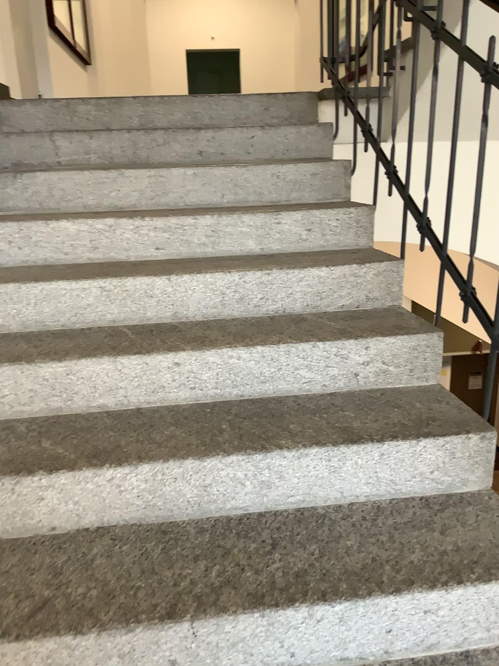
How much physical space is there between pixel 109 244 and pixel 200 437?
91 centimetres

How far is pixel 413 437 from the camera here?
133 centimetres

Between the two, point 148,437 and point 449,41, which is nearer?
point 148,437

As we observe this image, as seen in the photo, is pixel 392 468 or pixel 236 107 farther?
pixel 236 107

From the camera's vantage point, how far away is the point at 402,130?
2.74m

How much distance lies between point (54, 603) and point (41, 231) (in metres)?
1.33

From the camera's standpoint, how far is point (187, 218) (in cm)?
211

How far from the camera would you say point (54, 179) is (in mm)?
2195

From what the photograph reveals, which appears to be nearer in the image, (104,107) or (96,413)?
(96,413)

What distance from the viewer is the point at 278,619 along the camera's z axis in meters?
1.01

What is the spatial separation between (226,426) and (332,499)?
0.31 meters

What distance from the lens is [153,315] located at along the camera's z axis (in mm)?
1734

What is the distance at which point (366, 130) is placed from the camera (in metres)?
2.03

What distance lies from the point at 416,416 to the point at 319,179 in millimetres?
1199

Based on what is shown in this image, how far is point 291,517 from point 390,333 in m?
0.65

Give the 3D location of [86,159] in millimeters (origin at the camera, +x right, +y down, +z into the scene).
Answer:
(-693, -711, 2354)

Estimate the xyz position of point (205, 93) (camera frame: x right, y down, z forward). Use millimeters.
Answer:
(-231, -1245, 2967)

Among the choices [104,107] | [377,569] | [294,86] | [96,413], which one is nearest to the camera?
[377,569]

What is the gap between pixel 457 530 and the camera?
1193 millimetres

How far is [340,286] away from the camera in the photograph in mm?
1813

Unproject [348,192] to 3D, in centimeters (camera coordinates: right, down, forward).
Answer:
(42, -56, 231)

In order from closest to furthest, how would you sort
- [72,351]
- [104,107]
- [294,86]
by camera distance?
1. [72,351]
2. [104,107]
3. [294,86]

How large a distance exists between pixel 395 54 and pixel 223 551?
2.31m
